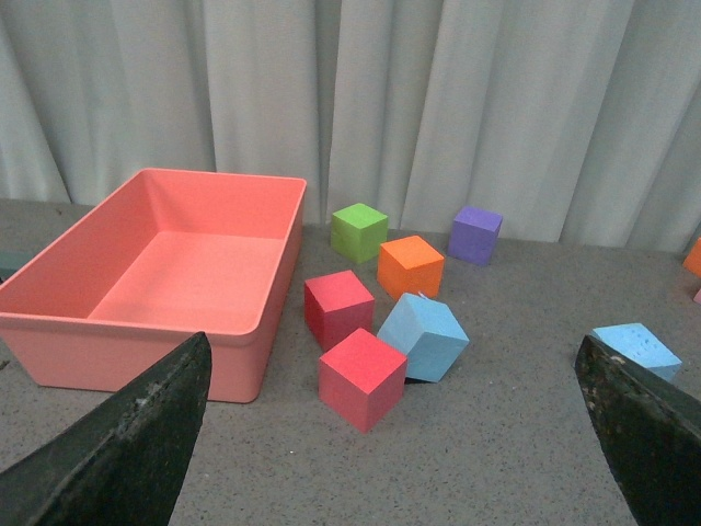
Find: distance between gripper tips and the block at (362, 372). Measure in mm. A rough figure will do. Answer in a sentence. Distance is 297 millimetres.
